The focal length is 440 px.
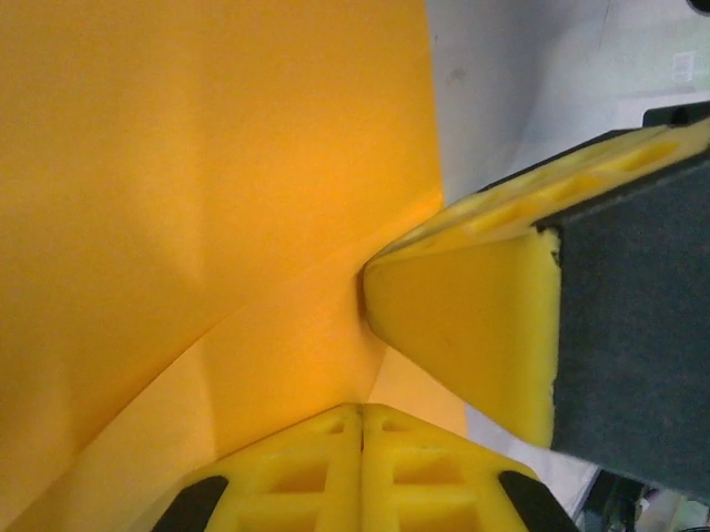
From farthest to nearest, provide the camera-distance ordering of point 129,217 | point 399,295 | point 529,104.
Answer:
point 529,104 > point 399,295 > point 129,217

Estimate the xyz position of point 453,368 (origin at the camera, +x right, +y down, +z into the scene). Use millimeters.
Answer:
(17, 18, 74)

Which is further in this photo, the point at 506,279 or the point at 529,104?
the point at 529,104

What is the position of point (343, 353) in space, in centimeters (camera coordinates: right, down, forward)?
(-0.3, 1.8, 9.0)

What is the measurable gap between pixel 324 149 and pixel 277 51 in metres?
0.017

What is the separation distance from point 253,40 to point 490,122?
2.75 inches

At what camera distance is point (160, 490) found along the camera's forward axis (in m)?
0.066

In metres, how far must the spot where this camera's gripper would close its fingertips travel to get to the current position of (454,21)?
0.091

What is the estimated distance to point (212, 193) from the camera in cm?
6.5

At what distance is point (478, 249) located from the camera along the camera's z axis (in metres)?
0.065

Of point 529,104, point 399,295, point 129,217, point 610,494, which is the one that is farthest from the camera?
point 610,494

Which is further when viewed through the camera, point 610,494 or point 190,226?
point 610,494

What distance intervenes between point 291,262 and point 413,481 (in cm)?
4.3

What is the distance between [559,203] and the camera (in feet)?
0.217

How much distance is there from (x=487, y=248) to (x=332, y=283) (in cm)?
3.2

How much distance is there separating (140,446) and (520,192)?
7.8 cm

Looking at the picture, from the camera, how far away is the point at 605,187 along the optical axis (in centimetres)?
6.2

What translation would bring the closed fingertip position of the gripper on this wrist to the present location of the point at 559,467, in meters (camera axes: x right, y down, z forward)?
(0.095, 0.061, 0.112)

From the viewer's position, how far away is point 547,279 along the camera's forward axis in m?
0.060

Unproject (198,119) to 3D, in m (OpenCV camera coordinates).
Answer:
(-0.022, -0.021, 0.061)

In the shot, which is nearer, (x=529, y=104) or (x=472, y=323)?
(x=472, y=323)

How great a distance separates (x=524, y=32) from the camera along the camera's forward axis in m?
0.117

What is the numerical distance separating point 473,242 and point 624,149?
0.037 meters

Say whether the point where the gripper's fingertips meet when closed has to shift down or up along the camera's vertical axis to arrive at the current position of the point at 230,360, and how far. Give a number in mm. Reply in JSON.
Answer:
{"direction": "up", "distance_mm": 19}

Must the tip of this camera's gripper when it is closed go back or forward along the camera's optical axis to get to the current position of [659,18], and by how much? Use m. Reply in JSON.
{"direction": "forward", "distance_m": 0.097}

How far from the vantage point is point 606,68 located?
0.160 metres

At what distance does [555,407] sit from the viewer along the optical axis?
0.066 meters
